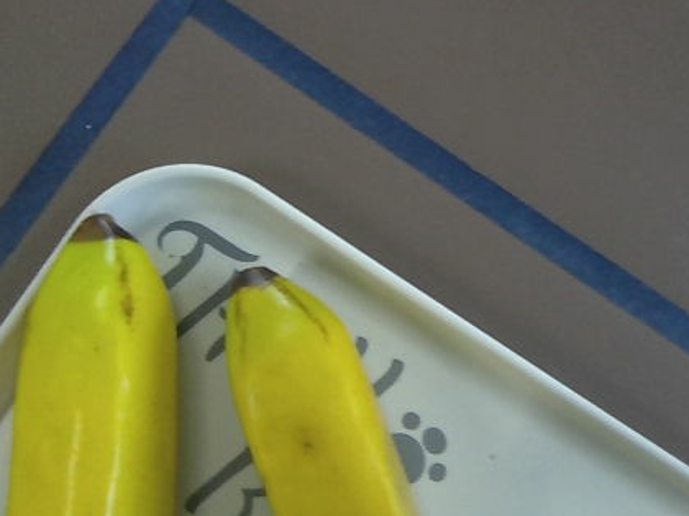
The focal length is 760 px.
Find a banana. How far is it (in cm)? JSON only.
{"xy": [305, 402], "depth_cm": 17.8}
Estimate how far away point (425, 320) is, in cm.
21.1
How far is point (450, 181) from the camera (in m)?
0.222
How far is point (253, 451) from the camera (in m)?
0.182
